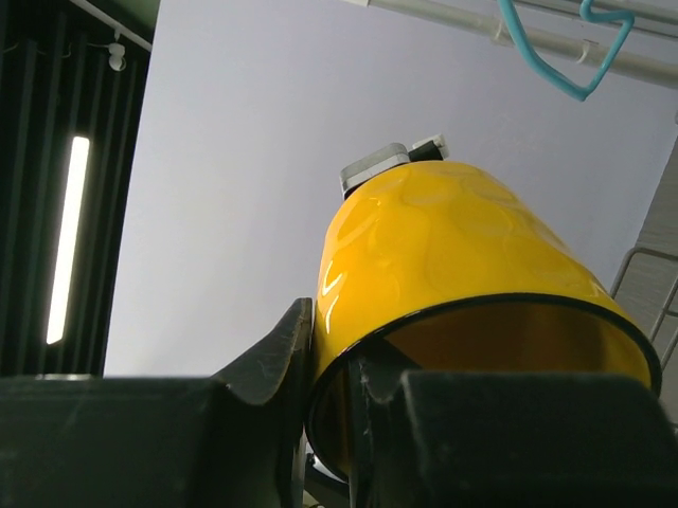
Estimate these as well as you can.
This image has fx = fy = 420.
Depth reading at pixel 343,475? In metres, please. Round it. 0.12
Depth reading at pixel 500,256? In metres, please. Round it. 0.10
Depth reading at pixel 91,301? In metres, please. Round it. 2.64
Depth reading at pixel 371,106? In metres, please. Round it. 0.76
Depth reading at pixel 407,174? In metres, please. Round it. 0.14
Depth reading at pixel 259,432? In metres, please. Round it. 0.05
